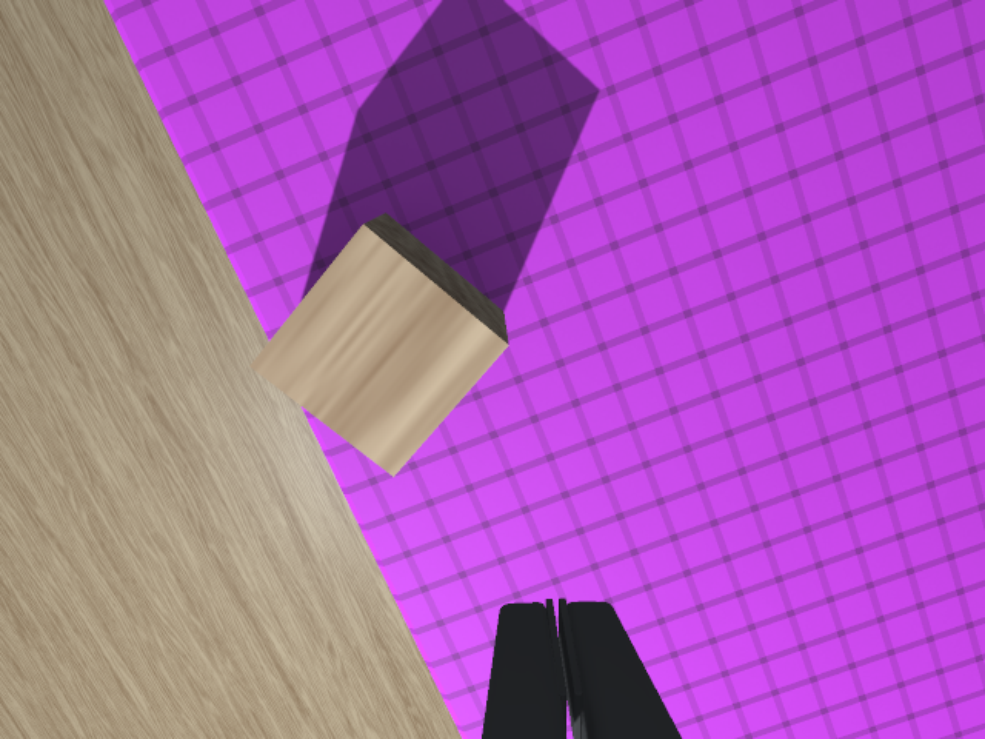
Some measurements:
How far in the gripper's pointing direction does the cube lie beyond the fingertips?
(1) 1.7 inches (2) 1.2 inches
1
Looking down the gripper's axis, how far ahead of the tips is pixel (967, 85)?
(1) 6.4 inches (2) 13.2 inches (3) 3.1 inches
3
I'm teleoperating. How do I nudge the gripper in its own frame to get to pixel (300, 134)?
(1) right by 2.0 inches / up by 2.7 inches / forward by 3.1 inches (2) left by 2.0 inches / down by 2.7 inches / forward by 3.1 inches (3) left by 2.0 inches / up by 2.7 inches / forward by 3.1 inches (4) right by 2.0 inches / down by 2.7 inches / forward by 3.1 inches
3
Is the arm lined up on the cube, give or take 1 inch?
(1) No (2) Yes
1
